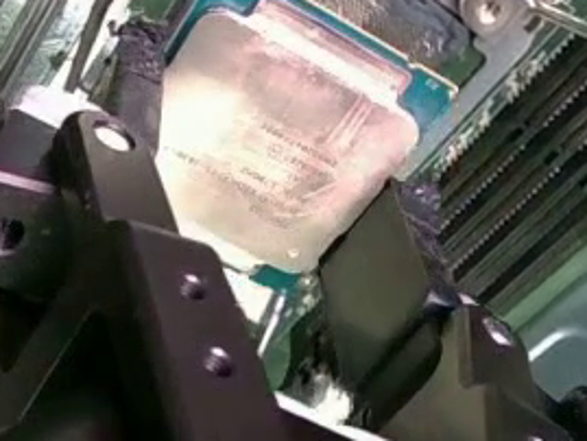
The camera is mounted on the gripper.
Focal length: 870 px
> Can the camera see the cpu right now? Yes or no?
Yes
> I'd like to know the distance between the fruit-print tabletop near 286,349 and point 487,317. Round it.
I'd need a view that shows the fruit-print tabletop, and this one doesn't.
